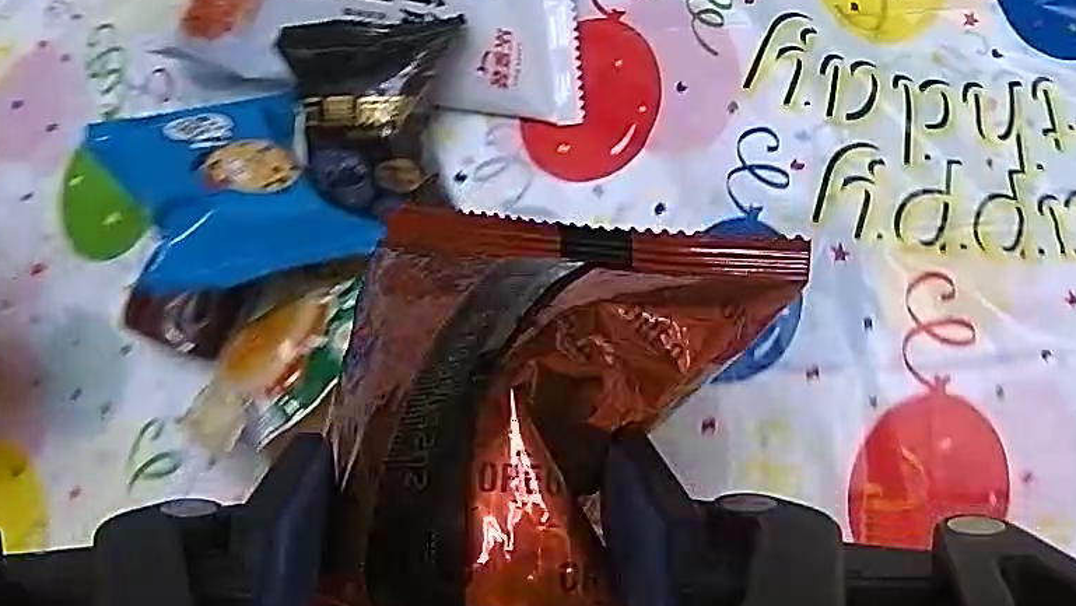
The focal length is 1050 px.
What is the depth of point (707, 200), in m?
0.288
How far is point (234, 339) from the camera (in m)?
0.292
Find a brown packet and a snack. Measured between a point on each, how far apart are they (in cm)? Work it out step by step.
Brown packet: at (504, 346), depth ≈ 12.8 cm
Snack: at (364, 80), depth ≈ 29.0 cm
Difference in the image plane ≈ 6.2 cm
Depth difference = 29.0 − 12.8 = 16.2 cm
Distance = √(difference in the image plane² + depth difference²) = √(6.2² + 16.2²) = 17.3 cm
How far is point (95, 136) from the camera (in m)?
0.308
